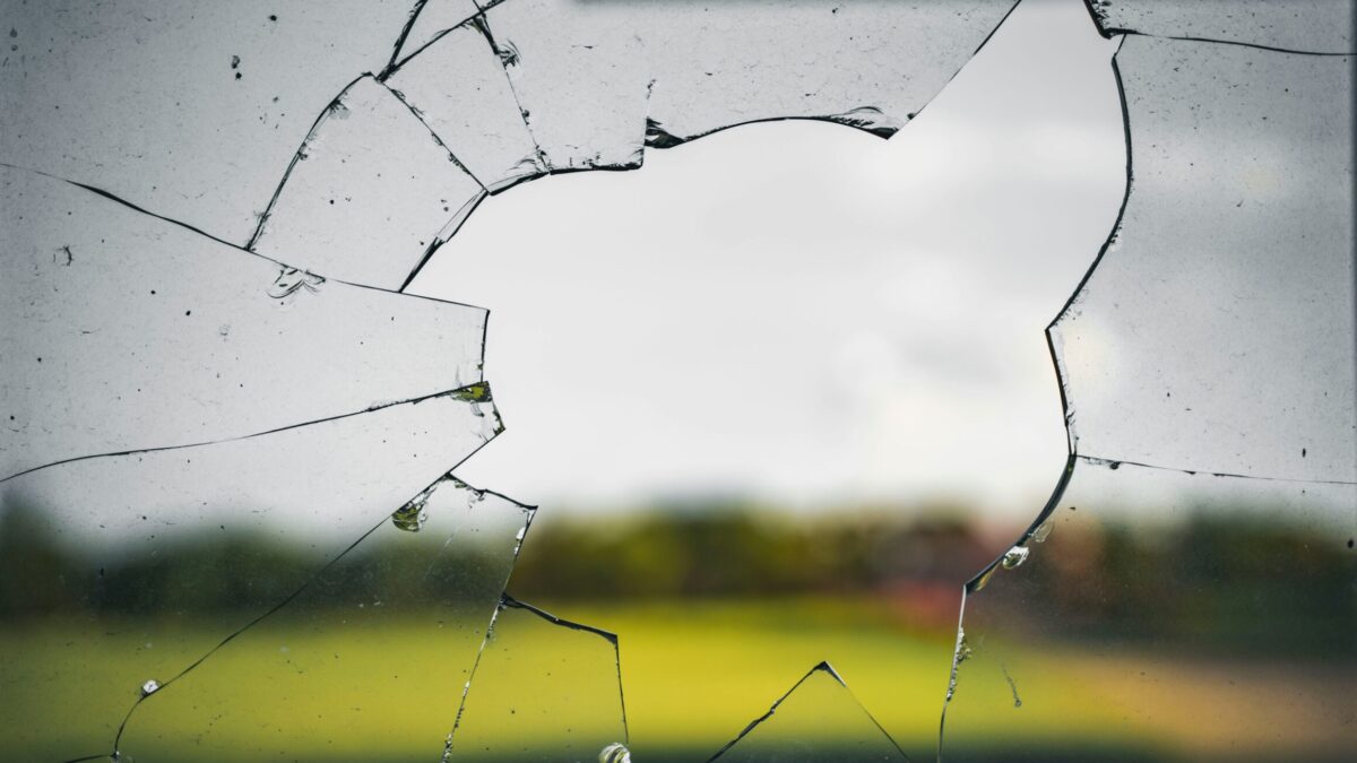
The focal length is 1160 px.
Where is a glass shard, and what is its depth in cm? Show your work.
Location: (364, 191)
Edges: (287, 262), (426, 129)
Apparent size = √((426 - 287)² + (262 - 129)²) = 192 px
True size ≈ 6.0 cm
Depth = focal length · true size / apparent size = 1160 · 6.0 / 192 = 36.2 cm
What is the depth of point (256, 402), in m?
0.359
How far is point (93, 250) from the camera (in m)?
0.362
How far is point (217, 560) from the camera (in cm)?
35.6
